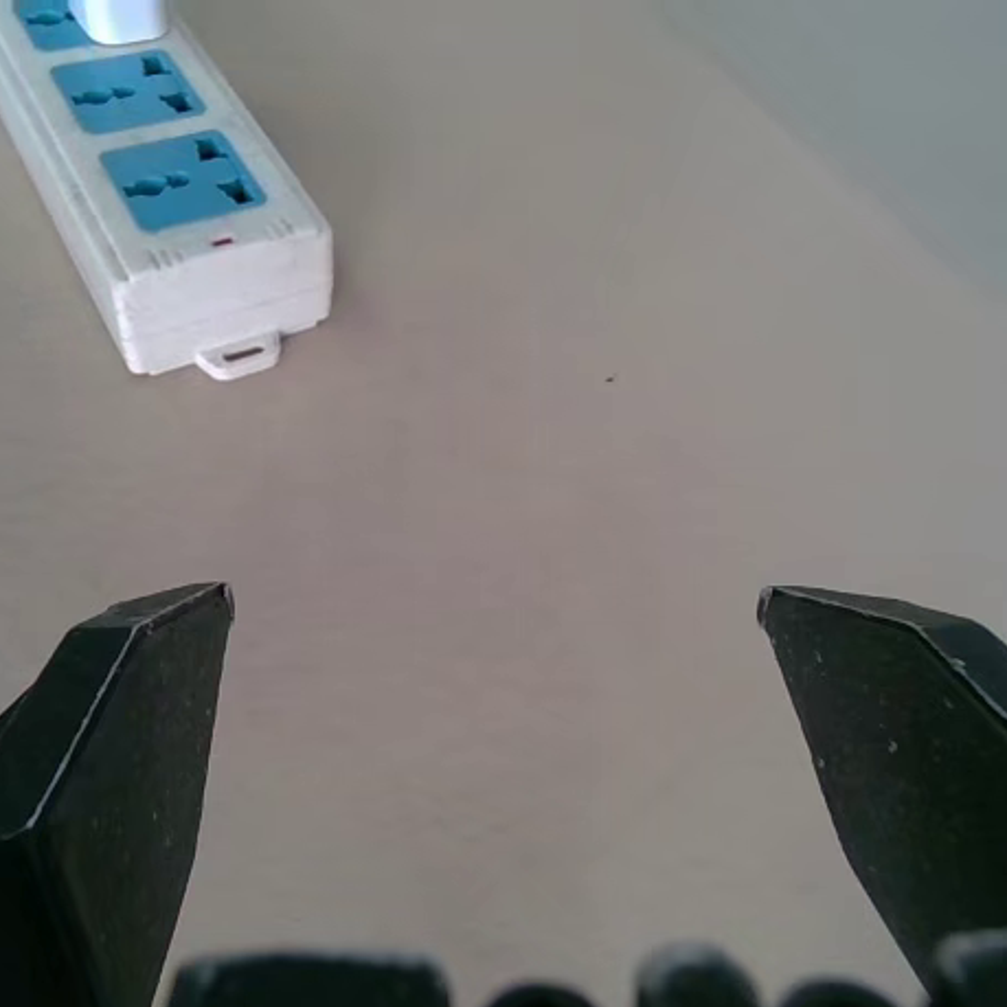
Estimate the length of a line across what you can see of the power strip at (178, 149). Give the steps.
Physical span ≈ 6.2 cm
Endpoints: (52, 214), (247, 114)
Apparent span = √((247 - 52)² + (214 - 114)²) = 219 px
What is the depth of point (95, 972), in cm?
6.4
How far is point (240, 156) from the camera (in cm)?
23.8
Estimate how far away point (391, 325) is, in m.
0.262
